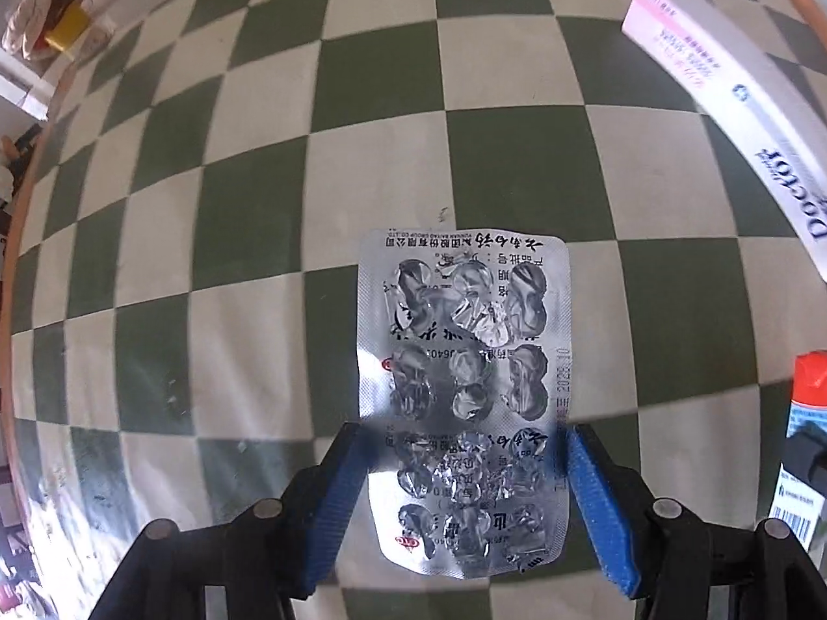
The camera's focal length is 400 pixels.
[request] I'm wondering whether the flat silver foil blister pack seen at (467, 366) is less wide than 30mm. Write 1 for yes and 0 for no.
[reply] 0
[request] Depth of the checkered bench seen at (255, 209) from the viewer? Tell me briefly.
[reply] Depth: 205mm.
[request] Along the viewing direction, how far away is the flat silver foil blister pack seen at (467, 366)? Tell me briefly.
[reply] About 122mm.
